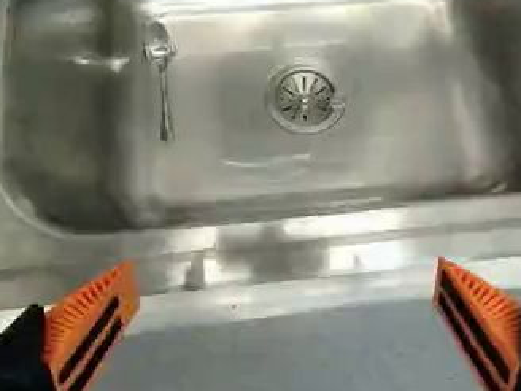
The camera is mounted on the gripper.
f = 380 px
What's the drain's width? Reply in plain English.
Answer: The width of the drain is 95 millimeters.
How far is the faucet at <159, 51> to the drain at <304, 104>? Reply in plain English.
Answer: Measured in 3D, the distance from the faucet at <159, 51> to the drain at <304, 104> is 213 millimeters.
What's the camera depth reading for the drain? Reply in plain English.
Answer: The drain sits 528 millimeters from the camera.
